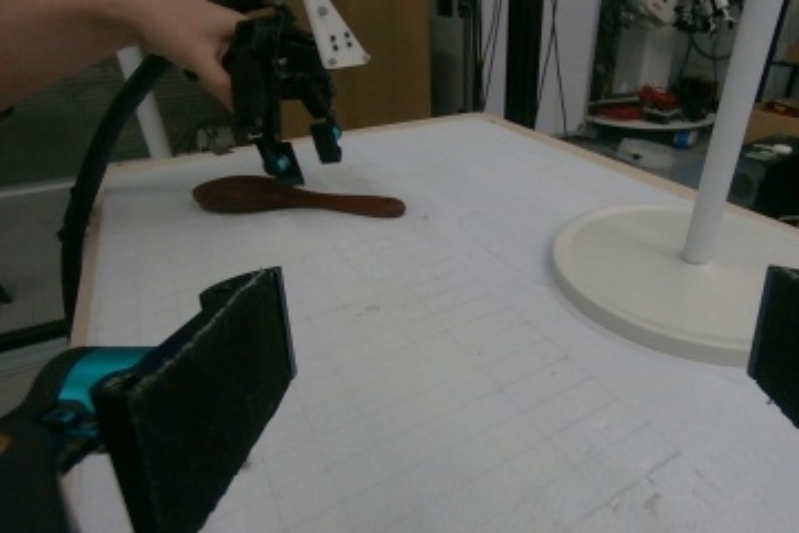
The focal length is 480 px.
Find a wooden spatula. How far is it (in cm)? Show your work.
Location: (238, 194)
Endpoints: (194, 193), (395, 198)
Size in pixels = sqrt((395 - 194)^2 + (198 - 193)^2) = 201 px
Real size ≈ 20.1 cm
Distance = focal length * real size / size in pixels = 480 * 20.1 / 201 = 48.0 cm
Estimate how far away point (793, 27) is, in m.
3.194
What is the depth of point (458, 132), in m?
0.708
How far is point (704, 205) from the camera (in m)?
0.328
